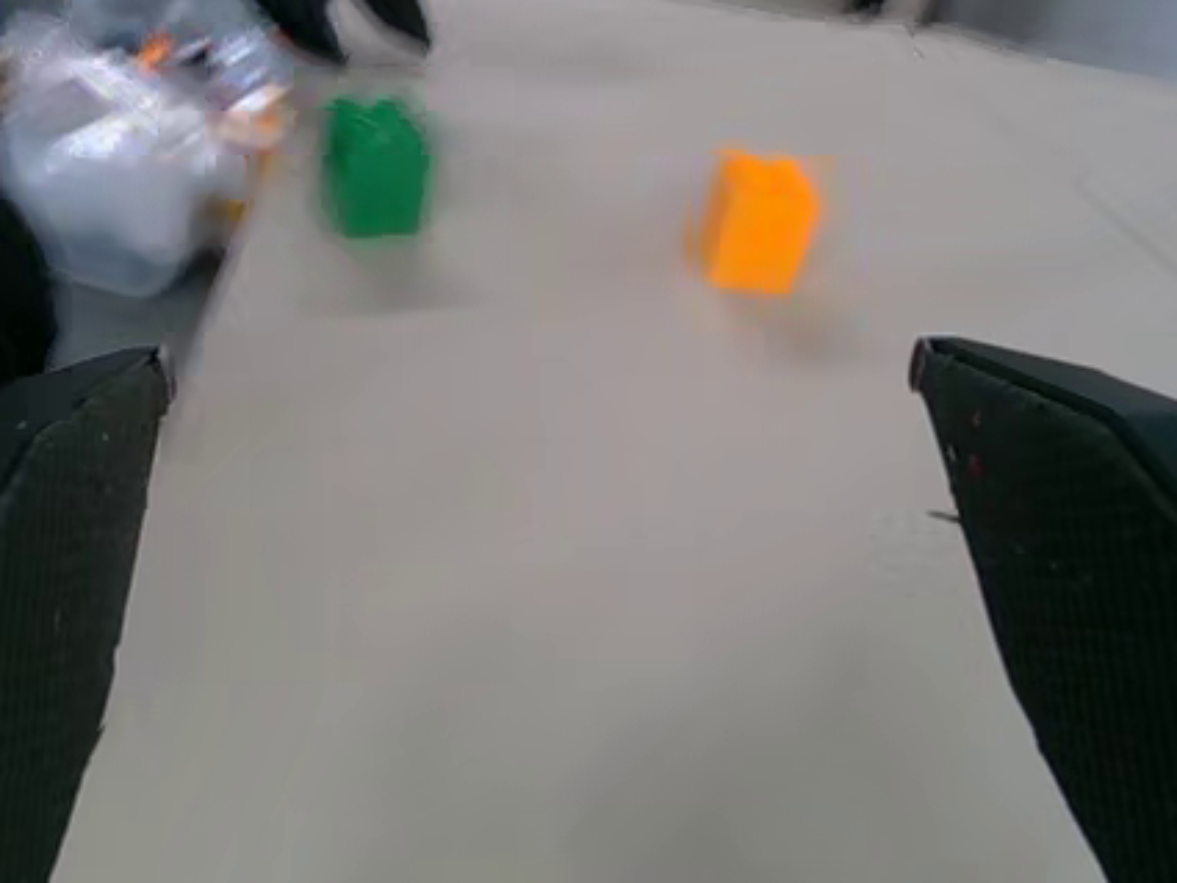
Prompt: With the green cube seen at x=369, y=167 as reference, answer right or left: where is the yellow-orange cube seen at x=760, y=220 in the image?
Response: Right.

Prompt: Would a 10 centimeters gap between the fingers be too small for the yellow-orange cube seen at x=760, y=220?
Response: No.

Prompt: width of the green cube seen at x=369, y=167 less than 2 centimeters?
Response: No.

